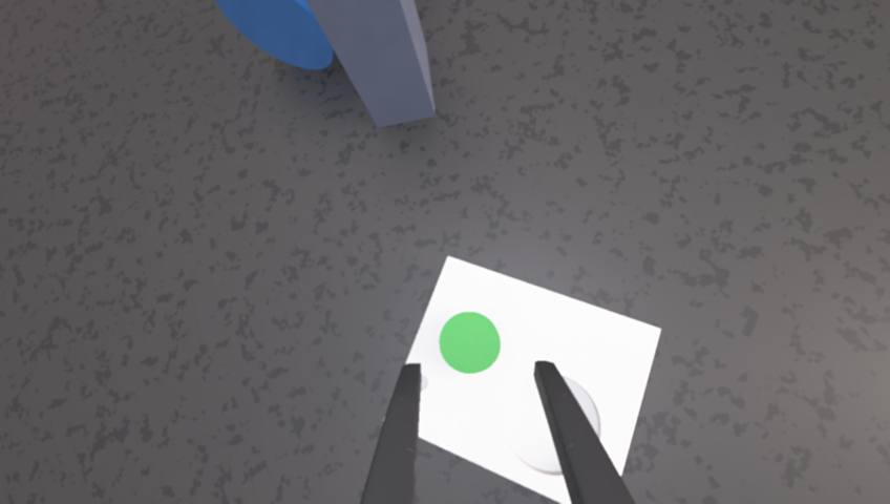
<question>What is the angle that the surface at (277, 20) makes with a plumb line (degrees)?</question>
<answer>0 deg</answer>
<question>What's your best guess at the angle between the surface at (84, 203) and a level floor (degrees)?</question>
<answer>0 deg</answer>
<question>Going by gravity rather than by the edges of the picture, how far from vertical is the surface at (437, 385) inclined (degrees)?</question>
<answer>90 deg</answer>
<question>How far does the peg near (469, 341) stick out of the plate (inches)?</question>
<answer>0.5 inches</answer>
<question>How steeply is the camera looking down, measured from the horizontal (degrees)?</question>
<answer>72 deg</answer>
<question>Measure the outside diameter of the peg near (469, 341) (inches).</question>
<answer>0.8 inches</answer>
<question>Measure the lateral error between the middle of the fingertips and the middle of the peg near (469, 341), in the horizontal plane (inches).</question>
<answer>0.4 inches</answer>
